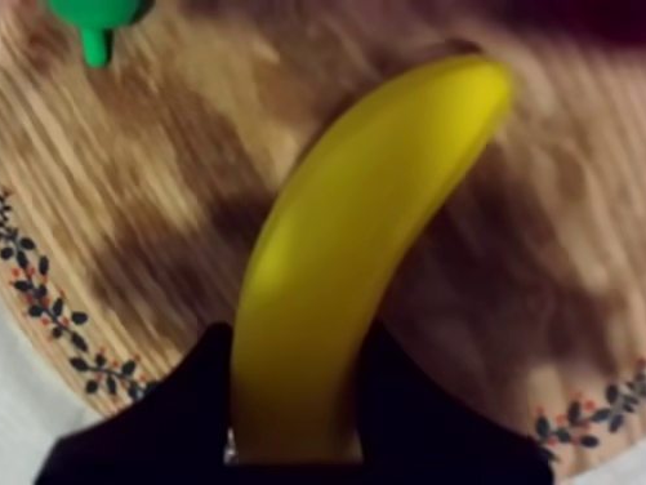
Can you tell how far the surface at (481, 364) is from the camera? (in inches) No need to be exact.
6 inches
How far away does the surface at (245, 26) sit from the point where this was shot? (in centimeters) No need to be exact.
13 centimeters
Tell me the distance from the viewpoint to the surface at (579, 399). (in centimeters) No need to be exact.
14 centimeters
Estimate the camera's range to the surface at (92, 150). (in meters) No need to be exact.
0.15 meters
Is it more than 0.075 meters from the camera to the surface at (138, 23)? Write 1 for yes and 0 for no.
1
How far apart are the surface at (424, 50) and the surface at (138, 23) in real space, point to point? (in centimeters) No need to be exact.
8 centimeters
